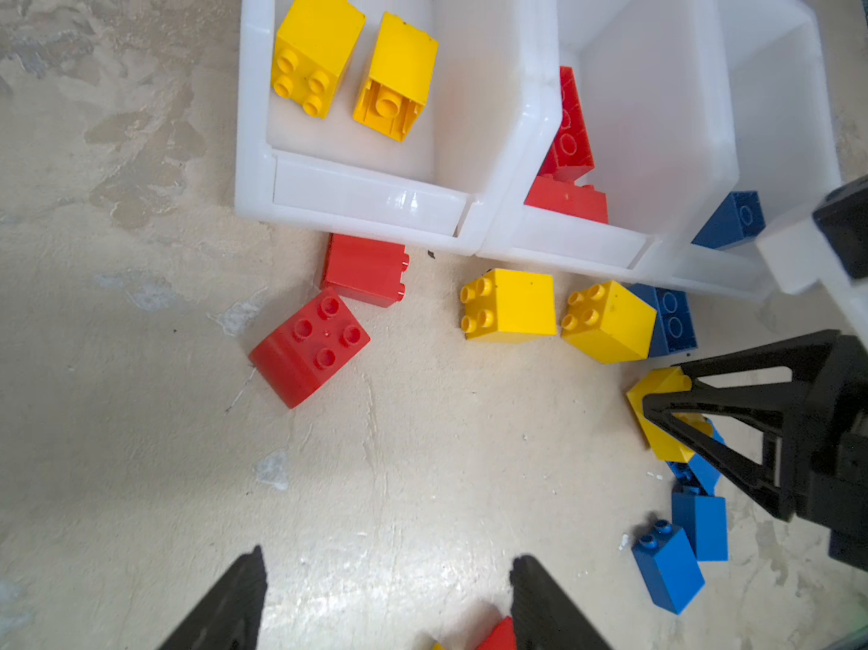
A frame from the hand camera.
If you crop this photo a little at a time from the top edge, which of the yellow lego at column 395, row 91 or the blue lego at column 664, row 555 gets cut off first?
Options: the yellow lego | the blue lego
the yellow lego
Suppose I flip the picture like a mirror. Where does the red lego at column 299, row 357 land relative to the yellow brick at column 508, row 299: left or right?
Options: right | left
right
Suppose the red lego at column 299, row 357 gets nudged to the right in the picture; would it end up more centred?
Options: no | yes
yes
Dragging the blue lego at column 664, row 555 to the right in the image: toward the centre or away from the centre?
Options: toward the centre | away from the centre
away from the centre
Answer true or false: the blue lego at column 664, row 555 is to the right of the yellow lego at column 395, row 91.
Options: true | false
true
